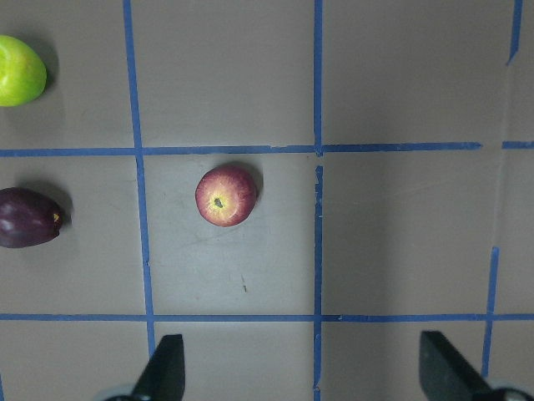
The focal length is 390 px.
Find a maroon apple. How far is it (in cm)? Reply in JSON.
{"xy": [226, 196], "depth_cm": 46.1}
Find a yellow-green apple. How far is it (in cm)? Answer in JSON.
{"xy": [18, 71], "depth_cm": 44.6}
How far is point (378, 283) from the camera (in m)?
0.538
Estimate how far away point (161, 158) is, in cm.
51.8
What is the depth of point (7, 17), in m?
0.492
